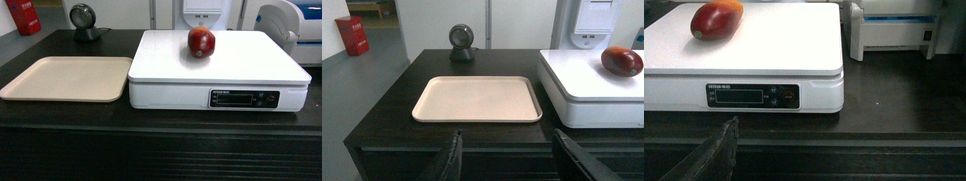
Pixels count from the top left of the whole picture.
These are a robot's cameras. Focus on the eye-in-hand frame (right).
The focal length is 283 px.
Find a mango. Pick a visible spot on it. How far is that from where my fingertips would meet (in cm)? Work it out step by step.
Where the fingertips would meet: pixel (848, 128), depth ≈ 10.1 cm
Mango: pixel (716, 18), depth ≈ 42.3 cm
Ahead = object depth - fingertip depth = 42.3 - 10.1 = 32.2 cm
Right of the fingertips ≈ -16.9 cm
Down from the fingertips ≈ -9.2 cm
Total distance = √(ahead² + right² + down²) = √(32.2² + (-16.9)² + (-9.2)²) = 37.5 cm
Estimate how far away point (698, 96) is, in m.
0.40
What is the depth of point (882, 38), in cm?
54.5
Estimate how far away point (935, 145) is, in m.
0.41
